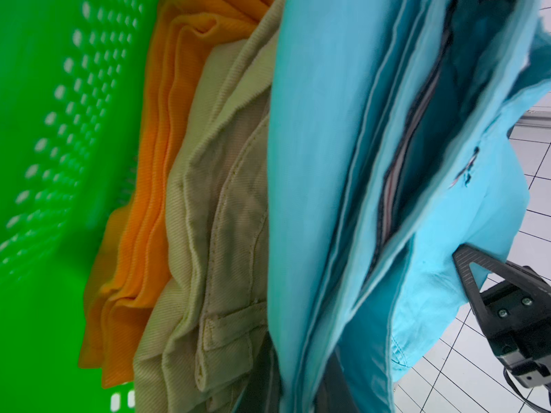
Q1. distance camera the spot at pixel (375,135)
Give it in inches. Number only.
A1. 2.6

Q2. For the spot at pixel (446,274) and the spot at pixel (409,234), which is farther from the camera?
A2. spot at pixel (446,274)

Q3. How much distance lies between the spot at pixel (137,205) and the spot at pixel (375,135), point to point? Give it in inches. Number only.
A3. 4.5

